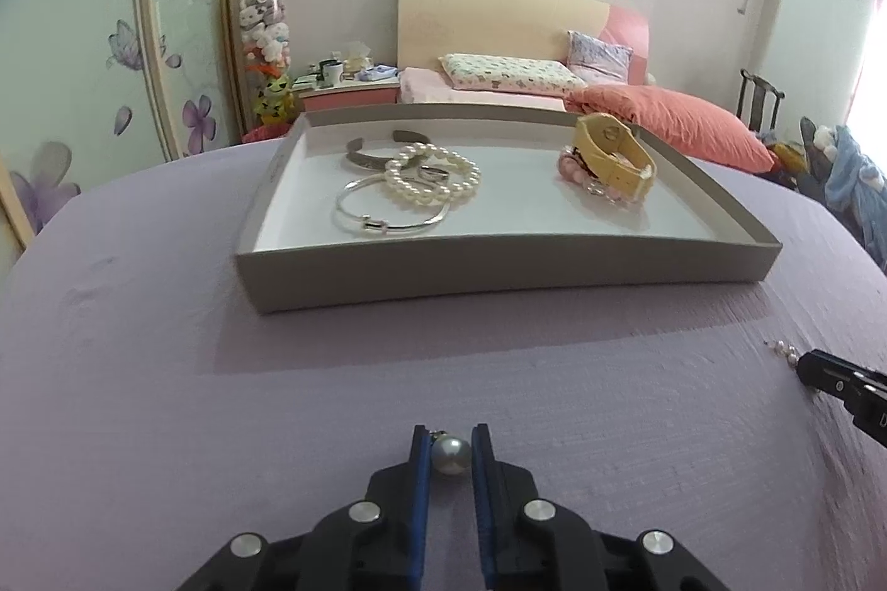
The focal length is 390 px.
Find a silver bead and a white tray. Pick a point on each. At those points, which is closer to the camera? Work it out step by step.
Silver bead: pixel (451, 454), depth ~ 12.1 cm
White tray: pixel (471, 255), depth ~ 15.9 cm
Compare the depths: 12.1 < 15.9
Answer: silver bead
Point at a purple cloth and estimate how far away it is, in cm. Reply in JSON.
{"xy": [132, 420], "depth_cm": 12.4}
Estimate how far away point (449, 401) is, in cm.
14.4
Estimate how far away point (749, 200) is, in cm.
32.4
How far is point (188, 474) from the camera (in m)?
0.114
